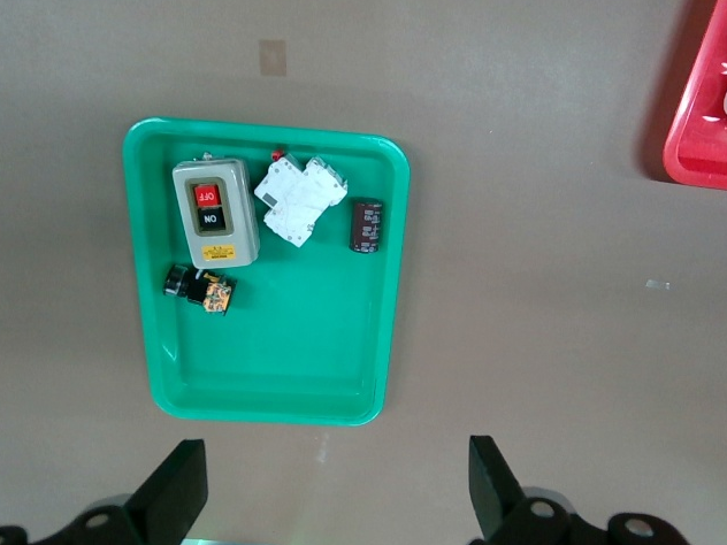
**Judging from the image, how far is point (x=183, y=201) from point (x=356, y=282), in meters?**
0.191

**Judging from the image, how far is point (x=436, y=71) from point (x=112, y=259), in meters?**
0.384

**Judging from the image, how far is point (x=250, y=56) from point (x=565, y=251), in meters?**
0.375

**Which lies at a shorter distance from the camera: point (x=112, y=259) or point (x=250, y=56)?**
point (x=250, y=56)

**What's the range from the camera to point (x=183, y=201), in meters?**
0.403

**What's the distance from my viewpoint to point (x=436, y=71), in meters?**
0.417

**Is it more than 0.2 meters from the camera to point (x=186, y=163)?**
Yes

